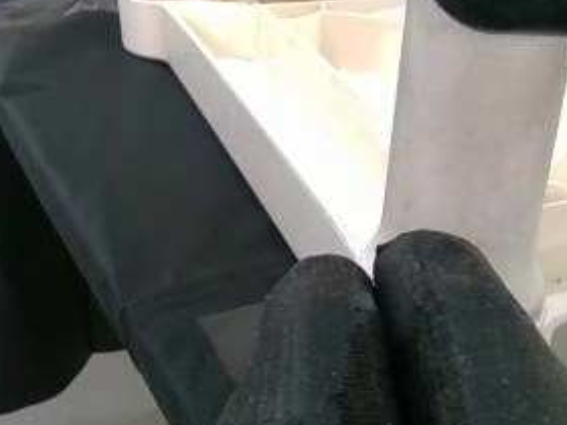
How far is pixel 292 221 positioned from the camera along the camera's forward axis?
0.31 m

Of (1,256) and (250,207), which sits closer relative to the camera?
(250,207)

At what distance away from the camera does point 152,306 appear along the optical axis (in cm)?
28.9

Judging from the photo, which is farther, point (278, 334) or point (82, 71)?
point (82, 71)

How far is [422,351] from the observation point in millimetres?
73

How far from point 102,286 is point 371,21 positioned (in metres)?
0.22

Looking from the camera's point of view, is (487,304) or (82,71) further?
(82,71)

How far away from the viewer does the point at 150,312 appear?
286 millimetres

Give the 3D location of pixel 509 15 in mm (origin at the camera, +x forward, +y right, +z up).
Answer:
(107, 30, 26)

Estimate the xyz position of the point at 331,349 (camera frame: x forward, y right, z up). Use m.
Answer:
(0.073, 0.004, -0.012)

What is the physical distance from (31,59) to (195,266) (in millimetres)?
234

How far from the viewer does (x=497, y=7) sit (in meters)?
0.11

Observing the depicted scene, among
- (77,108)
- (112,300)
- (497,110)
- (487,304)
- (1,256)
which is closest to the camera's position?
(487,304)

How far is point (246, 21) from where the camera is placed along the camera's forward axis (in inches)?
17.68

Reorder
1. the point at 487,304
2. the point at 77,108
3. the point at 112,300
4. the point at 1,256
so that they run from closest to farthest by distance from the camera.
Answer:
1. the point at 487,304
2. the point at 112,300
3. the point at 77,108
4. the point at 1,256

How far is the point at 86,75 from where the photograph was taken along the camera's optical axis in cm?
46.4

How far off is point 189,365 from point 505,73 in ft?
0.48

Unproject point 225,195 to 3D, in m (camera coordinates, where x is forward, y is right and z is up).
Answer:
(0.354, -0.023, 0.008)

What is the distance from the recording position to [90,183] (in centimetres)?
36.4

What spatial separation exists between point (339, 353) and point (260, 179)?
271 millimetres

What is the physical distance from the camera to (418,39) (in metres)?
0.16

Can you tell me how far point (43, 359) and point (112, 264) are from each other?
25.34 inches
